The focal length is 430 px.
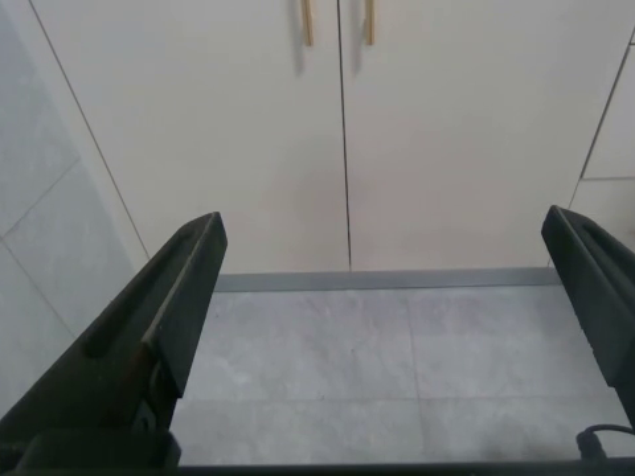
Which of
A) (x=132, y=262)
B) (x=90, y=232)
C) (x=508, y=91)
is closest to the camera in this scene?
(x=508, y=91)

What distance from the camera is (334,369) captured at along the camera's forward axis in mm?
827

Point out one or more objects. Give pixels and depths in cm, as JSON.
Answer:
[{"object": "cabinet doors", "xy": [349, 132], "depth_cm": 67.1}]

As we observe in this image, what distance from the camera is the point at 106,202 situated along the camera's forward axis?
0.785 metres

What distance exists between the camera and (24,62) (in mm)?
611

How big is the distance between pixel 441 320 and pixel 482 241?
199mm

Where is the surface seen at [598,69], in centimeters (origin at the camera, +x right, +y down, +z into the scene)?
(40.1, -24.2, 57.7)

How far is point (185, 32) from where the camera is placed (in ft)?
1.931

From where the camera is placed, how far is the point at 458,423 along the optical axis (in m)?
0.718

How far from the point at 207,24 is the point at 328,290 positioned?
602mm

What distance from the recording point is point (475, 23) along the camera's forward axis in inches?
21.76

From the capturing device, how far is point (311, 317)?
0.935m

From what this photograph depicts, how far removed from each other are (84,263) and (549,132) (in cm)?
77.8

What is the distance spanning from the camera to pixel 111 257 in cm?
80.3

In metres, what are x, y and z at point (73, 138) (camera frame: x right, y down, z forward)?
(-0.381, -0.156, 0.702)

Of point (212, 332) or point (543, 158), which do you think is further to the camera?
point (212, 332)

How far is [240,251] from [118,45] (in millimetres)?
398

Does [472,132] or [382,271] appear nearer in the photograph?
[472,132]
